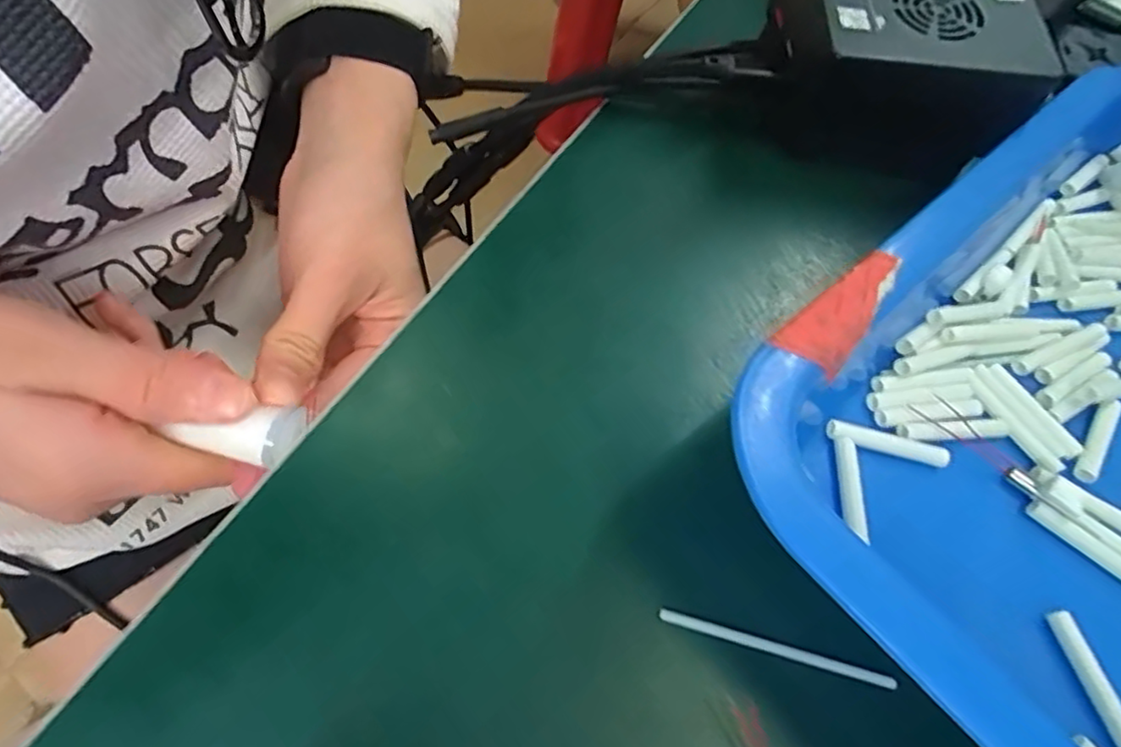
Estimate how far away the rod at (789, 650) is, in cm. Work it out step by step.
Opposite edges: (658, 613), (898, 686)
Actual span ≈ 6.5 cm
Span in pixels = √((898 - 658)² + (686 - 613)²) = 251 px
Focal length ≈ 640 px
Distance = focal length · actual span / span in pixels = 640 · 6.5 / 251 = 16.6 cm
